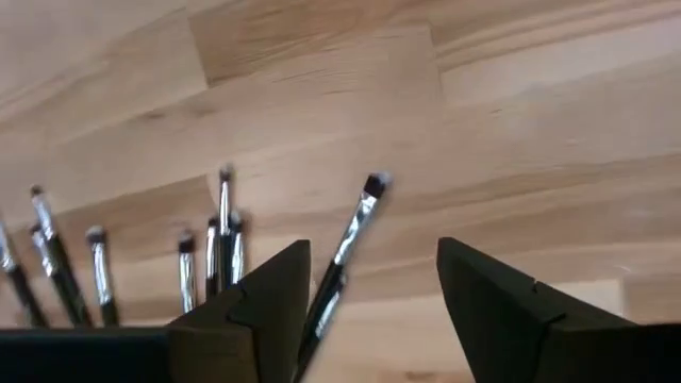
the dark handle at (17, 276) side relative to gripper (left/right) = left
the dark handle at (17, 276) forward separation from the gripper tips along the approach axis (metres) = 0.13
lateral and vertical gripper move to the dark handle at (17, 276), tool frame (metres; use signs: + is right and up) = -0.27, -0.10
